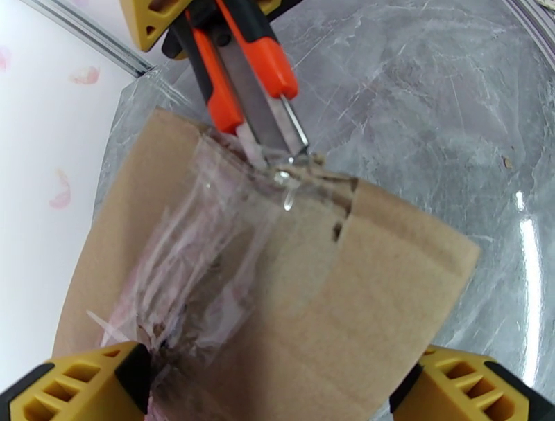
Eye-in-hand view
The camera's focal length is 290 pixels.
depth of the box at (x=311, y=297) - 6.6 centimetres.
depth of the spot at pixel (x=467, y=156) - 19.9 centimetres.
depth of the spot at pixel (x=286, y=212) - 7.8 centimetres.
depth of the spot at pixel (x=279, y=111) - 8.6 centimetres.
depth of the spot at pixel (x=481, y=324) - 16.5 centimetres.
